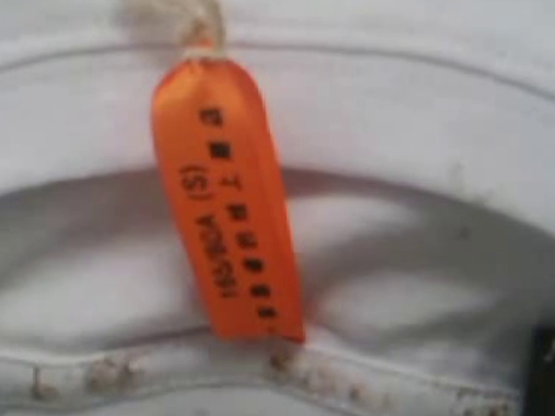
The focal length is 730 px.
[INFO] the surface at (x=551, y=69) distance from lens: 0.102 m
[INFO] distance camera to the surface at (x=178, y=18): 0.100 m
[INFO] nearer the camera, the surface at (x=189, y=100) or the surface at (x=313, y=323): the surface at (x=189, y=100)
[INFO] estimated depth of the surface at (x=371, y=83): 0.102 m
